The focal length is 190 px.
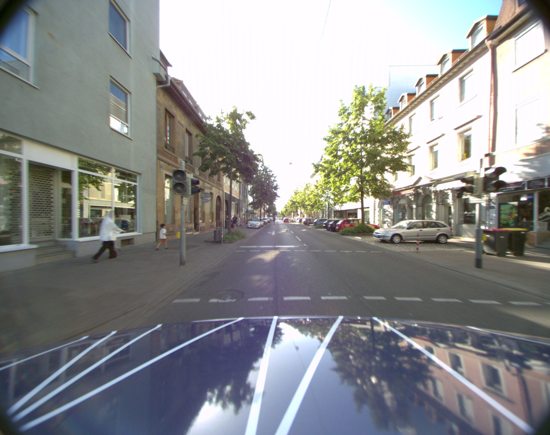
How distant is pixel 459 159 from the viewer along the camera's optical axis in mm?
13582

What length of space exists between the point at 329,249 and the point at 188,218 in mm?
10520

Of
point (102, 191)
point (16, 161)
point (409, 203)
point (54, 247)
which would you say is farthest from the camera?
point (409, 203)

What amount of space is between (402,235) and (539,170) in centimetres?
648

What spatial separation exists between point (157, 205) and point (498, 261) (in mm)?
15397

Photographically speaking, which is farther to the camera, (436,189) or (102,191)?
(436,189)

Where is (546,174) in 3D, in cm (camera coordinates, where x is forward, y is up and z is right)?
(905, 214, 1265)

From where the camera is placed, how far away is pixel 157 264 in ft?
21.0

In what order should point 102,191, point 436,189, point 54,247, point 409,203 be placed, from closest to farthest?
1. point 54,247
2. point 102,191
3. point 436,189
4. point 409,203

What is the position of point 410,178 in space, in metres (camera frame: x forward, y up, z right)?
(18.27, 3.89, 12.76)

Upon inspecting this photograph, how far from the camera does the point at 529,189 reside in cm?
951

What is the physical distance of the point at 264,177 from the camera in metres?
35.8

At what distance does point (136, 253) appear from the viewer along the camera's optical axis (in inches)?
310

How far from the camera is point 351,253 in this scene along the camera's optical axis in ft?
30.3

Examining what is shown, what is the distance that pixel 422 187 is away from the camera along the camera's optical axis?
16619 mm

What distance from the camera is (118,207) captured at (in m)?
9.25

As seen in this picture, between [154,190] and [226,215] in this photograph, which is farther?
[226,215]

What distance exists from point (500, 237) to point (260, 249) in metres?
9.90

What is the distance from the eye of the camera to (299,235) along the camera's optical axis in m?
17.7

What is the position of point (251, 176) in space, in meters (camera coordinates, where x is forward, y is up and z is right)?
(13.57, 3.02, -1.74)

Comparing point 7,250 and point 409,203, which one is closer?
point 7,250

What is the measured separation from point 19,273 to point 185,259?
3872mm

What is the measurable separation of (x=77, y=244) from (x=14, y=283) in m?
2.16
